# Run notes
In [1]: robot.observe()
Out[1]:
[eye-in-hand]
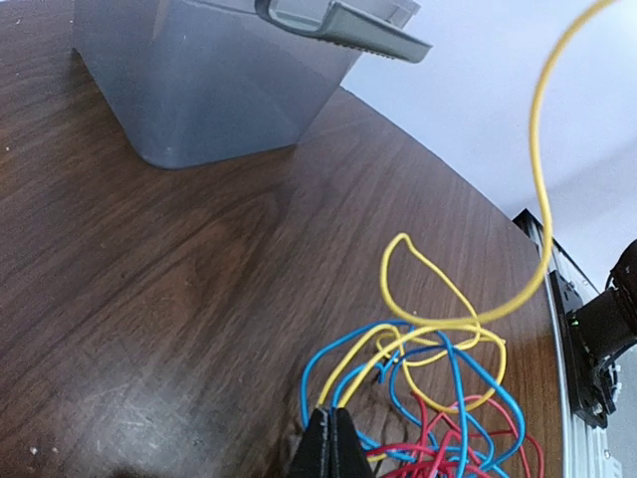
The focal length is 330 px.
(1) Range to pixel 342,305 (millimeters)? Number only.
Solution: 169
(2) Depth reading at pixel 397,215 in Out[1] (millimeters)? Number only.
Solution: 250
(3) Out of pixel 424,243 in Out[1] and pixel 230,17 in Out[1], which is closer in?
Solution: pixel 230,17 in Out[1]
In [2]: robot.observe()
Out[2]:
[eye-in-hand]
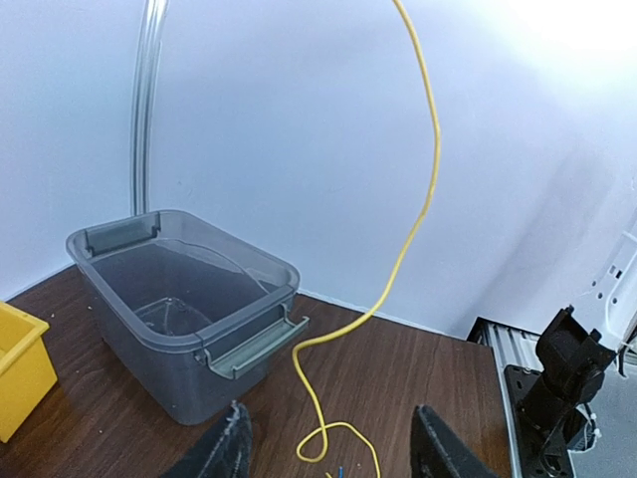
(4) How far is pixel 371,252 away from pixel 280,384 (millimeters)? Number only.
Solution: 275
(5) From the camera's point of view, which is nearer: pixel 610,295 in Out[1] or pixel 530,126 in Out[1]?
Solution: pixel 610,295 in Out[1]
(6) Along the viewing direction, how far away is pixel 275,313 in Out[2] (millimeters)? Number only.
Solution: 292
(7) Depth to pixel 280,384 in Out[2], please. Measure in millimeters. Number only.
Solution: 354
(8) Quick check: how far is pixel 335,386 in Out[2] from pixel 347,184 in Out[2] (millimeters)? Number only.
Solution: 303
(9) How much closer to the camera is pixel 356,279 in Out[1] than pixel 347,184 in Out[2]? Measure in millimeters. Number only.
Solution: 334
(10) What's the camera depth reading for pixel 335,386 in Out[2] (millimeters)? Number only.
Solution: 366
